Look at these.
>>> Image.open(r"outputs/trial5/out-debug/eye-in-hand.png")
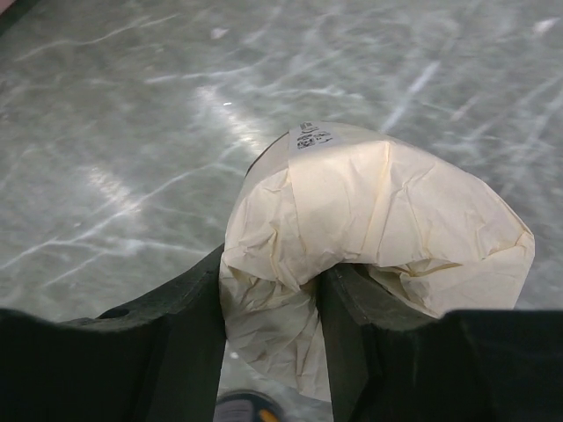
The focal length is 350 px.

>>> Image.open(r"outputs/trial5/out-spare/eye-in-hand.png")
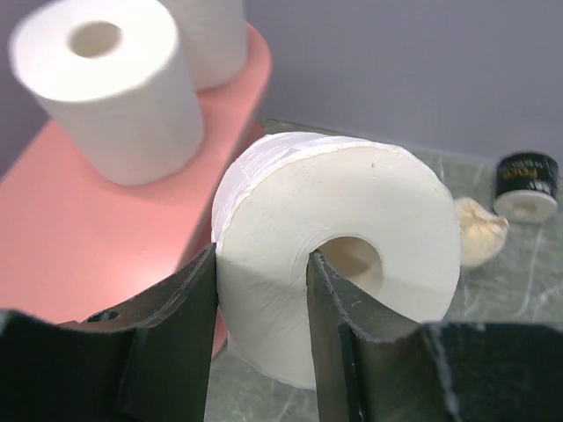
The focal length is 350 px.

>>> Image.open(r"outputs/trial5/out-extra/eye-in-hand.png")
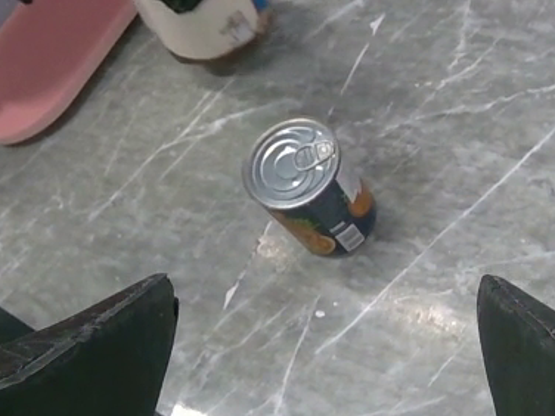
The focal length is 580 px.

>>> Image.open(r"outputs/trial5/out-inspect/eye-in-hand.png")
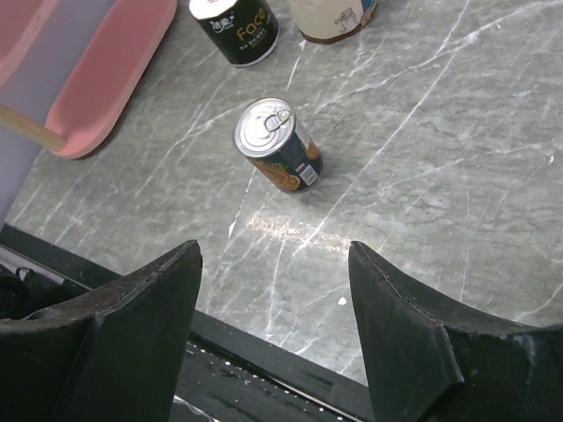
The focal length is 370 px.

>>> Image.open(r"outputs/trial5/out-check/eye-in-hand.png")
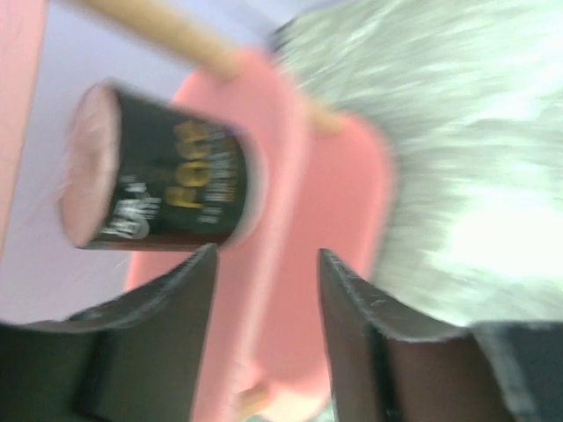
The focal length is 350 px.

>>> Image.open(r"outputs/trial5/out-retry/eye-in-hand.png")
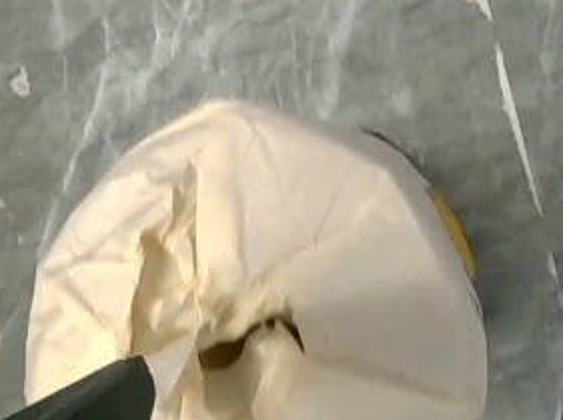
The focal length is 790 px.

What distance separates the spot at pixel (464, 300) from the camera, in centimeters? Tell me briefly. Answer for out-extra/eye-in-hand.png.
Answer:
I'd say 43.1 centimeters.
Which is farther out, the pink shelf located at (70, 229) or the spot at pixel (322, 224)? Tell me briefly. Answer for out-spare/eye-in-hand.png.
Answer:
The pink shelf located at (70, 229), by depth.
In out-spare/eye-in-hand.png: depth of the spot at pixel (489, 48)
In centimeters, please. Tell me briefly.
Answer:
52.9 centimeters from the camera.
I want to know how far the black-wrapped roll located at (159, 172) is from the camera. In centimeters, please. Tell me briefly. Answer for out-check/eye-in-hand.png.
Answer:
It's roughly 19.2 centimeters from the lens.
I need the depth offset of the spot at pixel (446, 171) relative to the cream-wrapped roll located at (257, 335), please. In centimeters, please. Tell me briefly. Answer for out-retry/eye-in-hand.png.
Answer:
The spot at pixel (446, 171) is farther by 9.4 centimeters.
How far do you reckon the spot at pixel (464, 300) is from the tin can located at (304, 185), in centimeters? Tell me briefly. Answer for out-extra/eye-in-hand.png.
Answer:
Best guess: 15.3 centimeters.
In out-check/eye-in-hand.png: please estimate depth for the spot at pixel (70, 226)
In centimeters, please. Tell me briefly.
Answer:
The spot at pixel (70, 226) sits about 19.9 centimeters away.
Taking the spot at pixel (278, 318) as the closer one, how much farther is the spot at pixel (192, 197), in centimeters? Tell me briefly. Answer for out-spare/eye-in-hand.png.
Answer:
Roughly 14.7 centimeters farther from the camera.
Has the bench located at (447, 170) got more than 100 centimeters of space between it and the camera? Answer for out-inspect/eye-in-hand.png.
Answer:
no
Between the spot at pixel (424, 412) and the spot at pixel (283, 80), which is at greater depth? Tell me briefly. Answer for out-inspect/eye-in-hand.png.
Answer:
It would be the spot at pixel (283, 80).
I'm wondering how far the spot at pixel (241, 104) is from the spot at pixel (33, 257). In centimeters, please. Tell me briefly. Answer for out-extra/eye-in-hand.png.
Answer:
Just about 27.1 centimeters.
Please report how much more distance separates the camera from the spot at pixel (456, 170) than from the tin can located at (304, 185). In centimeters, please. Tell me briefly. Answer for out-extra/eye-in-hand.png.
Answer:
by 7.1 centimeters
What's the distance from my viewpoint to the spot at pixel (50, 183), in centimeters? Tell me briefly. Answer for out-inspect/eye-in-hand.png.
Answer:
About 68.9 centimeters.
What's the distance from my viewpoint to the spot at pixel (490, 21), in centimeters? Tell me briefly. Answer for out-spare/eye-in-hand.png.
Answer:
I'd say 49.4 centimeters.
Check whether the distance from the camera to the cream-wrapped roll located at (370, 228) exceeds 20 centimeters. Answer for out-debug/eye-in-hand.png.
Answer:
no
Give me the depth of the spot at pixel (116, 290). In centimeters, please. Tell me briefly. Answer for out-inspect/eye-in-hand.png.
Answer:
That's 9.3 centimeters.
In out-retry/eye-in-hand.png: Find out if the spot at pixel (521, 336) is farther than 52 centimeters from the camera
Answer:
no
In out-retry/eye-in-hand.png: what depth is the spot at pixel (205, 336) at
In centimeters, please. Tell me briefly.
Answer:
Somewhere near 19.2 centimeters.
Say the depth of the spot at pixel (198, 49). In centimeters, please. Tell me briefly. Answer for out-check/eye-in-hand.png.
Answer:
Roughly 25.6 centimeters from the viewpoint.
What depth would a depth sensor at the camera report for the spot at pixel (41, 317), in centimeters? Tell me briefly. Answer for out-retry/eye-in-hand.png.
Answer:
19.7 centimeters or so.
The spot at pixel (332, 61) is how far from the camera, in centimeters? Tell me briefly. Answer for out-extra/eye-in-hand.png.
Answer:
57.8 centimeters or so.
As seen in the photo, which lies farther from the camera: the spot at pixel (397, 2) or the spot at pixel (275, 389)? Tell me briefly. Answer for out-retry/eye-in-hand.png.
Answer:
The spot at pixel (397, 2) is deeper.
